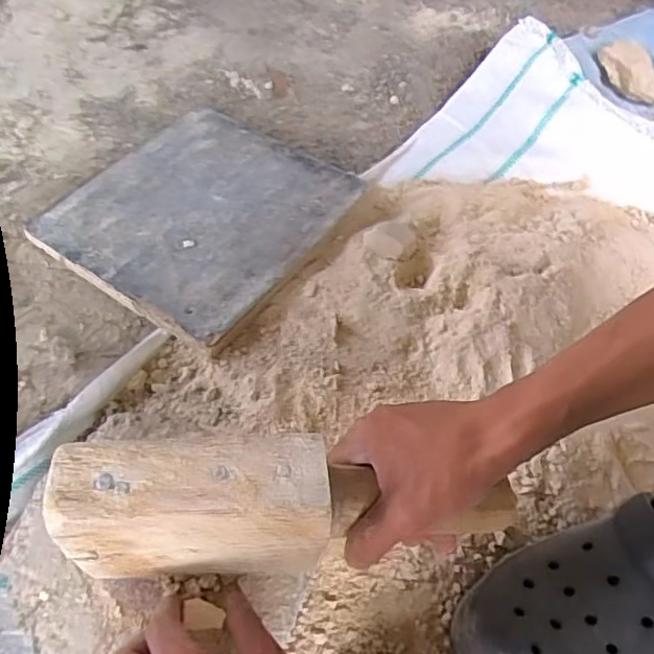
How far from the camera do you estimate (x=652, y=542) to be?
0.384 m

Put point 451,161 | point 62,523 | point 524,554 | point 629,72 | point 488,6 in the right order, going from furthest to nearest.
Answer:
point 488,6 → point 629,72 → point 451,161 → point 524,554 → point 62,523

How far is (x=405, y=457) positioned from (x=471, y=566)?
0.169 metres

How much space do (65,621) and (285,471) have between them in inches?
7.17

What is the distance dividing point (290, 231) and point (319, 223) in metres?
0.028

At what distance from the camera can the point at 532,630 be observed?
1.190 ft

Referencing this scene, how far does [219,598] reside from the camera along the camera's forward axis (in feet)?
1.242

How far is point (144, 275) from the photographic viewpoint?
1.764 ft

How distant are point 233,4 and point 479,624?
75.1cm

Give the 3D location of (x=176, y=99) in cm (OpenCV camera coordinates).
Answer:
(-17.4, -26.2, 69.4)

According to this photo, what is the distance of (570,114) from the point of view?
671mm

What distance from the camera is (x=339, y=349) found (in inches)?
19.91

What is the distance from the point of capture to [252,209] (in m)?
0.584

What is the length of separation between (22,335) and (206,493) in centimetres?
32.4

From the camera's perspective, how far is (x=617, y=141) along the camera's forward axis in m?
0.665

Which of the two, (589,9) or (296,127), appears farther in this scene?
(589,9)

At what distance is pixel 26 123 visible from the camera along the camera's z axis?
638mm

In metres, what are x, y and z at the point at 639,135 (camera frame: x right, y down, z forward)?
(0.343, -0.210, 0.661)

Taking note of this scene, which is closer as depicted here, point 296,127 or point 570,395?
point 570,395

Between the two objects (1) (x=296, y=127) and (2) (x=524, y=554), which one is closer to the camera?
(2) (x=524, y=554)

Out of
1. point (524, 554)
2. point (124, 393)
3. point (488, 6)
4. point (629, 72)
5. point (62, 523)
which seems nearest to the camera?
point (62, 523)

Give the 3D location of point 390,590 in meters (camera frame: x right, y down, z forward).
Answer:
(0.045, 0.189, 0.433)

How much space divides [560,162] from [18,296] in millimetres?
577
